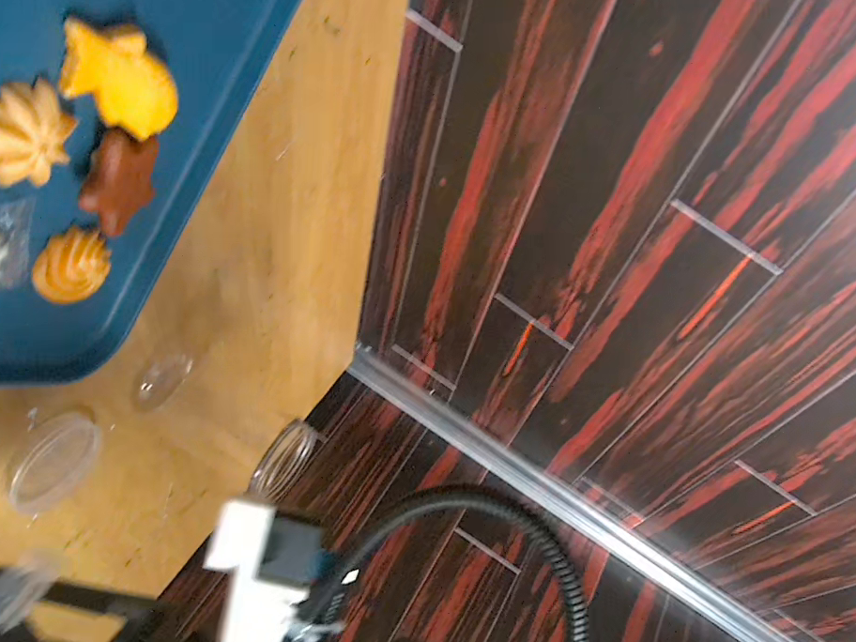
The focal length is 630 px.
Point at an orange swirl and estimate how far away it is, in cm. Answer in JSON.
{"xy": [74, 258], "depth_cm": 31.9}
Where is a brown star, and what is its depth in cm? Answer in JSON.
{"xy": [118, 184], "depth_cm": 30.9}
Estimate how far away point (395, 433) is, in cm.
95.9
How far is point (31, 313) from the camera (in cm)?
33.0
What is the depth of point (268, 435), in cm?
79.4
